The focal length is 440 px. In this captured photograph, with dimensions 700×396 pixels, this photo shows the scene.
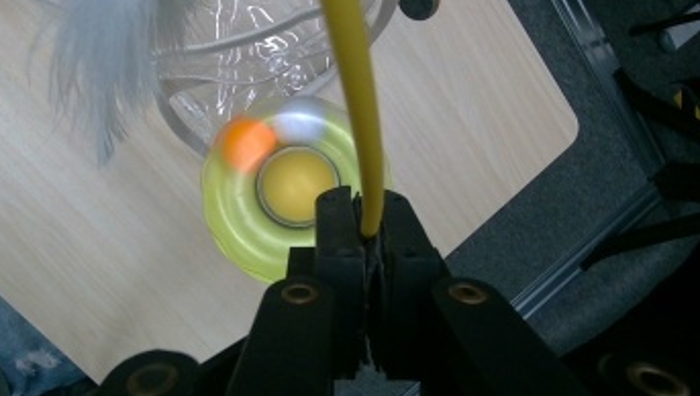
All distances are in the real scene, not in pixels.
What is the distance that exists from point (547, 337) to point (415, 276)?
4.983 feet

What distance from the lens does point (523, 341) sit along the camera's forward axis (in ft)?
0.204

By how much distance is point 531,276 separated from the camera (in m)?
1.366

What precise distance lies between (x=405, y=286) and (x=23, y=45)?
17.70 inches

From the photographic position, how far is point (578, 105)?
1325 millimetres

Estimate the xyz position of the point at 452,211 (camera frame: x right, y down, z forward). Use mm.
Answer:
(117, 15, 522)

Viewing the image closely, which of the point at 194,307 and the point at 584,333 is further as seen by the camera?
the point at 584,333

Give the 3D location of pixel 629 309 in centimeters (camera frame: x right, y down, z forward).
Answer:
(89.3, 35.7, 147.9)

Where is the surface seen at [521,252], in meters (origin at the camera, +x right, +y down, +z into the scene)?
(0.502, 0.160, 1.344)

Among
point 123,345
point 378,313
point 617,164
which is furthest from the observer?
point 617,164

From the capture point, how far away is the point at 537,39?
1261mm

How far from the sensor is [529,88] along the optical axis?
53.1 centimetres

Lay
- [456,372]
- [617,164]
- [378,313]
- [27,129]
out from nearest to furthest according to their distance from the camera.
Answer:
[456,372] < [378,313] < [27,129] < [617,164]

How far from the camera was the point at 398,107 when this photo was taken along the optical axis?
1.596ft

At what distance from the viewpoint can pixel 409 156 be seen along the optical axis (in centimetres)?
49.8

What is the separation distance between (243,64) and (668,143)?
1.444 metres

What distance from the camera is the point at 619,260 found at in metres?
1.440

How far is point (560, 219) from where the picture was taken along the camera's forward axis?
1.363 metres

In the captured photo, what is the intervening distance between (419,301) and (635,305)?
1.689 m

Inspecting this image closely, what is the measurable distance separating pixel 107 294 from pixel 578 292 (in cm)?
138.7

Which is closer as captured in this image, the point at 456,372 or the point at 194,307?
the point at 456,372

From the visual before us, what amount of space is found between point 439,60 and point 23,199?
0.443 meters

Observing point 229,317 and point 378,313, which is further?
point 229,317
